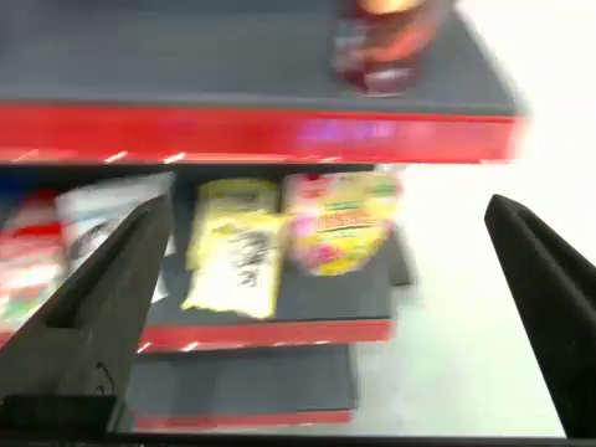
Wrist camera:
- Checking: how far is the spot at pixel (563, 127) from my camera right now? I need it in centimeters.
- 171.1 cm
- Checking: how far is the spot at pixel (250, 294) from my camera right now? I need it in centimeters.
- 66.6 cm
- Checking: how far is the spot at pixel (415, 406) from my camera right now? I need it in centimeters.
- 114.4 cm
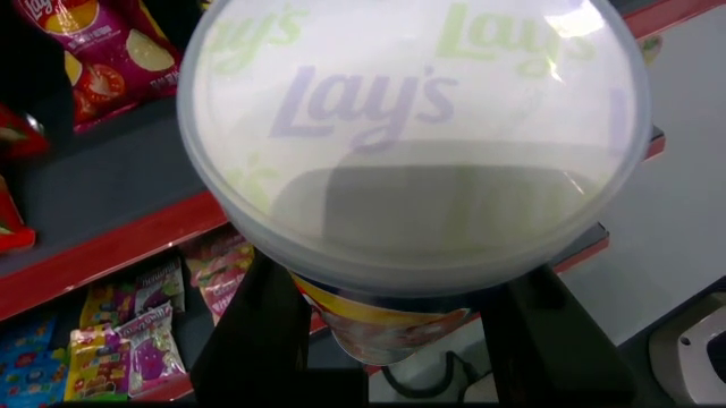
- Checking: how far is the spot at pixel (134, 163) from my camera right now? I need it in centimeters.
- 40.9 cm
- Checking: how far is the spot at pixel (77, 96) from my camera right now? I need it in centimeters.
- 43.8 cm
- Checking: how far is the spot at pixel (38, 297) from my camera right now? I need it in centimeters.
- 36.0 cm
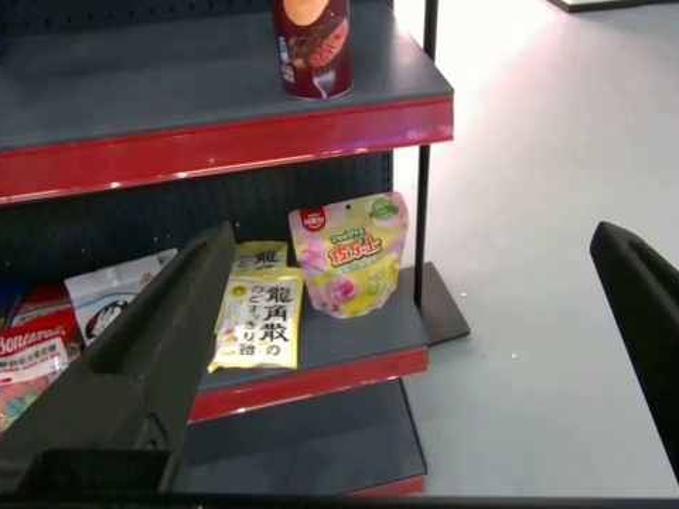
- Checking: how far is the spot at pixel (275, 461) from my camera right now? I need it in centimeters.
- 105.5 cm
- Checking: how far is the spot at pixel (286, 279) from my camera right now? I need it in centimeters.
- 82.9 cm
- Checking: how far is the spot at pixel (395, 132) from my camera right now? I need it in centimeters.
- 43.7 cm
